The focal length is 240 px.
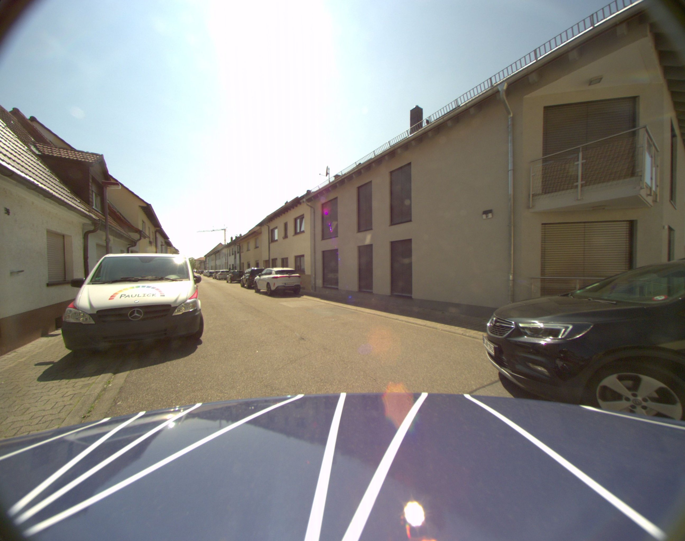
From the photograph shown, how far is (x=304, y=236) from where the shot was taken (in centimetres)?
1685

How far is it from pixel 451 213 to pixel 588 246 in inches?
130

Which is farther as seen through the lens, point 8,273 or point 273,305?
point 273,305

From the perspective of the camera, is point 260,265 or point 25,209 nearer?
point 25,209

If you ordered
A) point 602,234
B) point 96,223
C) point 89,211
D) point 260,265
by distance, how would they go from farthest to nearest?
point 260,265, point 89,211, point 96,223, point 602,234

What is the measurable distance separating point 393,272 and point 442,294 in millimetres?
2458

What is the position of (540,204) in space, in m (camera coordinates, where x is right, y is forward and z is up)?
(4.68, 5.73, 1.62)

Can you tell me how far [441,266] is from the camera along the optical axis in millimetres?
7904

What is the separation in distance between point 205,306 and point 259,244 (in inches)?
703

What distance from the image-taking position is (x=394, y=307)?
31.9 feet

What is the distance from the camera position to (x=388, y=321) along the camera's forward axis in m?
7.26

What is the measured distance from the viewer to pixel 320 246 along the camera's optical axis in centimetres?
1490

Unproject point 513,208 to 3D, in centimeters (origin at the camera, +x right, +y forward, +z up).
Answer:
(424, 602, 162)

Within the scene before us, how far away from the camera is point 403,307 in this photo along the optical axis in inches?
367

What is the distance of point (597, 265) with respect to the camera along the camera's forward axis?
5740 millimetres

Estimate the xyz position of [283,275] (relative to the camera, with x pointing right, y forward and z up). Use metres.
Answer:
(-3.29, 13.20, -0.12)

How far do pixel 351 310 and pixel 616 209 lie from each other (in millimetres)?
7453

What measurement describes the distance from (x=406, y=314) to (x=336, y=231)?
268 inches

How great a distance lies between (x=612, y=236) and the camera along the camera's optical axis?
573 cm

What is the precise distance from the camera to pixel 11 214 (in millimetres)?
4637

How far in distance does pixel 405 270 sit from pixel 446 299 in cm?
207

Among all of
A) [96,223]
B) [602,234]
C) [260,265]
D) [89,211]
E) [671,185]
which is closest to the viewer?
[602,234]

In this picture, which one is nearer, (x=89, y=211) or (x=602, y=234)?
(x=602, y=234)
